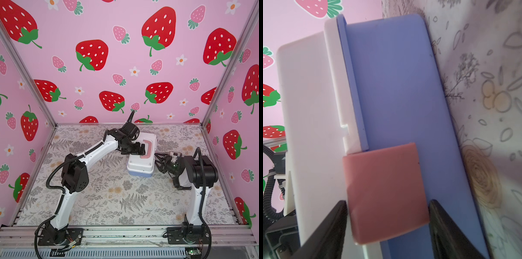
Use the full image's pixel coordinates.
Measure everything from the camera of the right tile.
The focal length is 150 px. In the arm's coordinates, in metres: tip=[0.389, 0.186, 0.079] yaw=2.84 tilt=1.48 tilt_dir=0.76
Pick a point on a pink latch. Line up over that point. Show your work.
Pink latch: at (385, 179)
Going straight down, the gripper lands at: (450, 195)
Error right in the image ≈ -0.019 m
Error up in the image ≈ 0.008 m
Image right, in the arm's axes = (cos(yaw), sin(yaw)) = (cos(2.84), sin(2.84)) = (-0.955, 0.297)
Image up, in the arm's axes = (-sin(yaw), cos(yaw)) = (-0.297, -0.955)
Move = error right · image right + error up · image up = -0.019 · (-0.955, 0.297) + 0.008 · (-0.297, -0.955) = (0.016, -0.013) m
Goal = tip + move = (0.389, 0.186) + (0.016, -0.013) = (0.405, 0.173) m
Length of the move = √(0.016² + (-0.013)²) = 0.021 m
Already lined up (within 0.02 m)? 0.021 ≥ 0.02, so no
